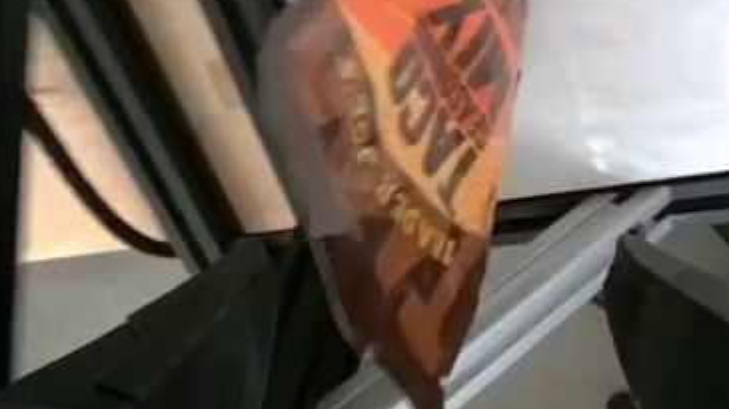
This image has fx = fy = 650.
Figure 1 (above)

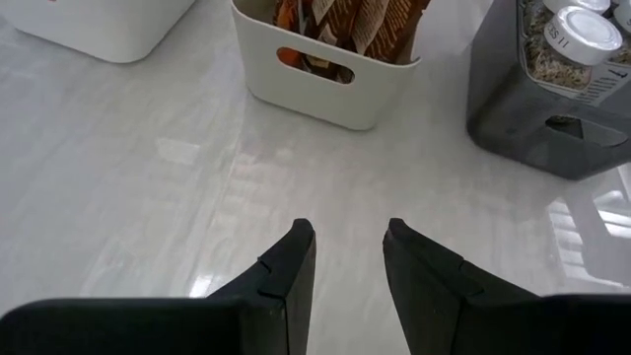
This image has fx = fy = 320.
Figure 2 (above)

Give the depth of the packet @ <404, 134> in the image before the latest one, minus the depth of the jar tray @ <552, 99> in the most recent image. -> -0.095 metres
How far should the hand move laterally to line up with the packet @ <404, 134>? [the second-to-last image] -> left: 0.005 metres
